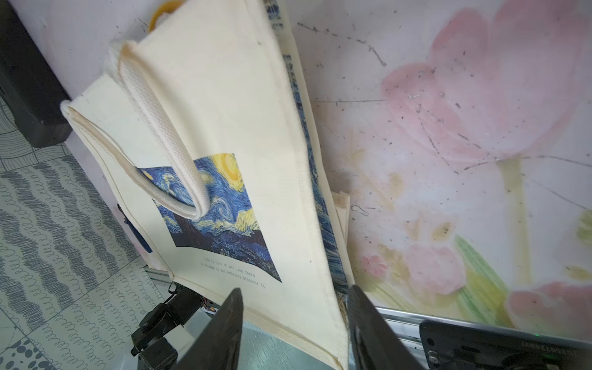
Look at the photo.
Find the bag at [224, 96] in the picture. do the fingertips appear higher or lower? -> Lower
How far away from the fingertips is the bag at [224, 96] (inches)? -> Approximately 5.0 in
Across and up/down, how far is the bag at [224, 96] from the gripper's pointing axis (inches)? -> Left by 1.9 in, then up by 2.9 in
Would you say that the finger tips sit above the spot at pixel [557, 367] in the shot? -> Yes
